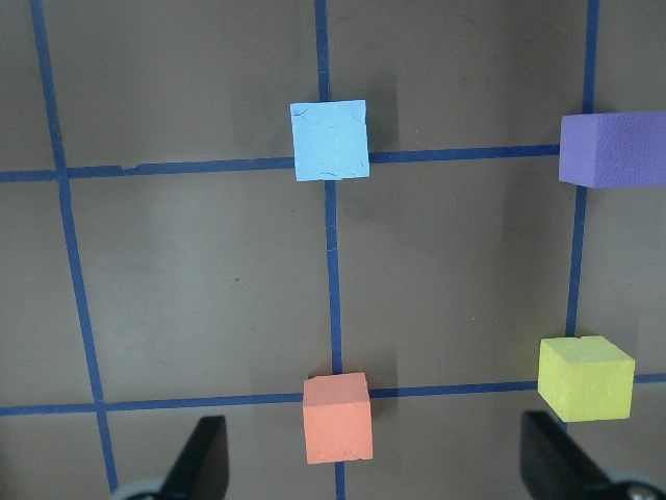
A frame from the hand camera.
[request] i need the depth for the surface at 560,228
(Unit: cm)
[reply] Approximately 46.8 cm
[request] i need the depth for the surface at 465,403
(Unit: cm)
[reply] Approximately 50.8 cm
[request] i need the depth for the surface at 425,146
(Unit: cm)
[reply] Approximately 44.7 cm
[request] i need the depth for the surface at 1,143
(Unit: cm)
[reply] Approximately 43.8 cm
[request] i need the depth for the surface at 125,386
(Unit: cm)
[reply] Approximately 49.5 cm
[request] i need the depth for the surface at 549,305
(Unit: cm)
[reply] Approximately 48.6 cm
